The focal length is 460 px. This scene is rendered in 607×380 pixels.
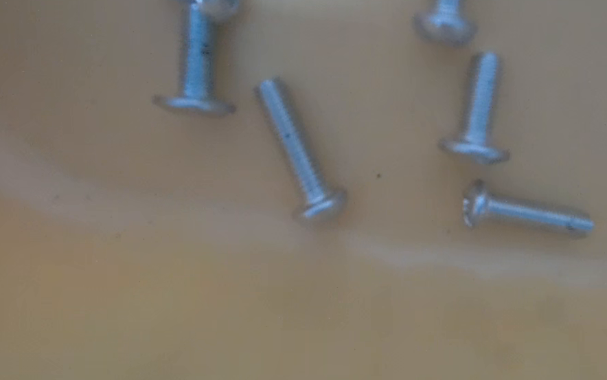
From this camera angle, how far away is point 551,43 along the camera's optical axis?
2.91 inches

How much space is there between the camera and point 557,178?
3.18 inches

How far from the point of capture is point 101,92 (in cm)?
9.9

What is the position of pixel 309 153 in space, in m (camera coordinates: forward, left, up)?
(0.091, -0.002, 0.006)

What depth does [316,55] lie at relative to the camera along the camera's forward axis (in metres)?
0.09

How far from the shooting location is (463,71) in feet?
0.26

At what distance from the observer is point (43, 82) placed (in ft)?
0.33

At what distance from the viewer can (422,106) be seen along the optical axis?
0.08 meters

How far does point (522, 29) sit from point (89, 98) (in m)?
0.08

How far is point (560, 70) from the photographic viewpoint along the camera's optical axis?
0.246 feet

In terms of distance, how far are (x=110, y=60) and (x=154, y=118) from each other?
0.01 meters

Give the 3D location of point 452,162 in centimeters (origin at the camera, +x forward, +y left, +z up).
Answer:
(8.5, -2.9, 0.5)

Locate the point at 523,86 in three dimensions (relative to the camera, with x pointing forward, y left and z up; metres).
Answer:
(0.078, -0.040, 0.018)

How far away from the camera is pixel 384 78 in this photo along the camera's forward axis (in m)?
0.08
